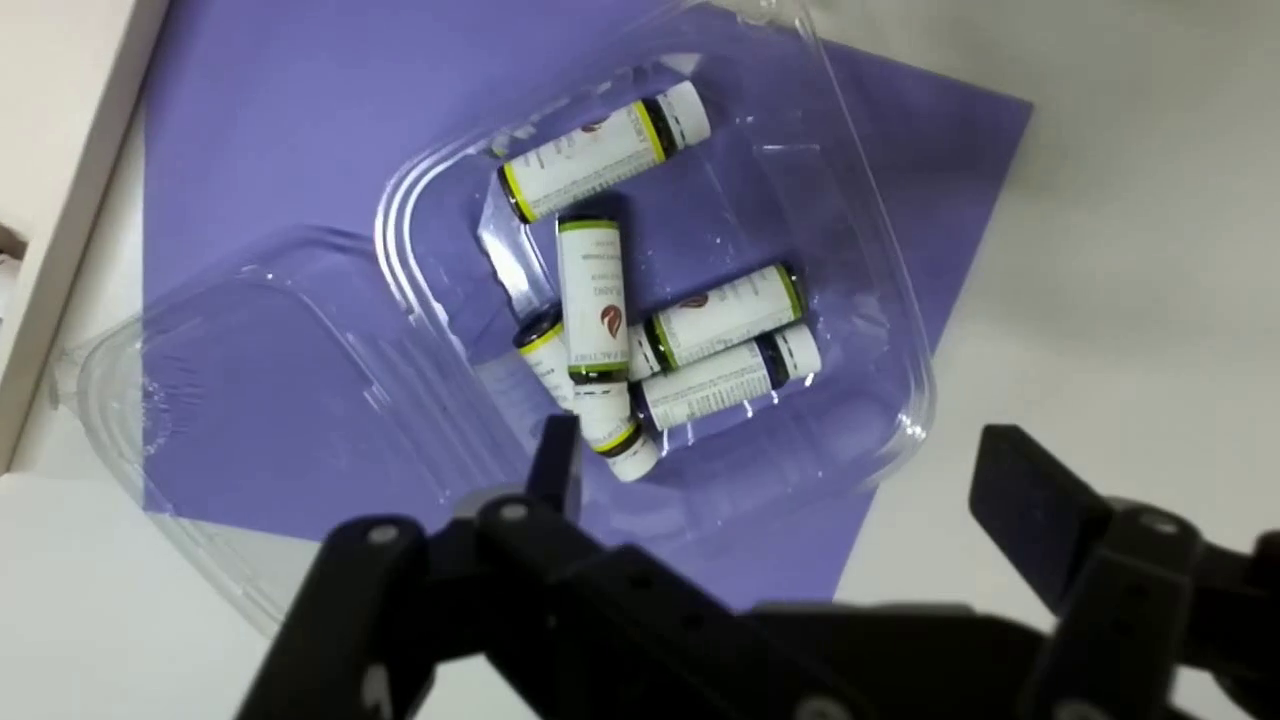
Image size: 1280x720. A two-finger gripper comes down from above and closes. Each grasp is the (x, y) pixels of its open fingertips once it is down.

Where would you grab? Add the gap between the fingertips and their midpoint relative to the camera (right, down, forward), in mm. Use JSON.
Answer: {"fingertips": [[689, 245], [708, 434]], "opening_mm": 86, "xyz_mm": [24, -8, 310]}

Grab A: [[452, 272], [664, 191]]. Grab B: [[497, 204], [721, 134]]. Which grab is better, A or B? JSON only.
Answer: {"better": "B", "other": "slips"}

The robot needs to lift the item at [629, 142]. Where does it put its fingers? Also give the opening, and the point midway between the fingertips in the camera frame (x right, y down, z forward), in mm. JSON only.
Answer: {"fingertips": [[502, 87], [695, 209]], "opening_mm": 85, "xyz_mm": [-16, -81, 279]}

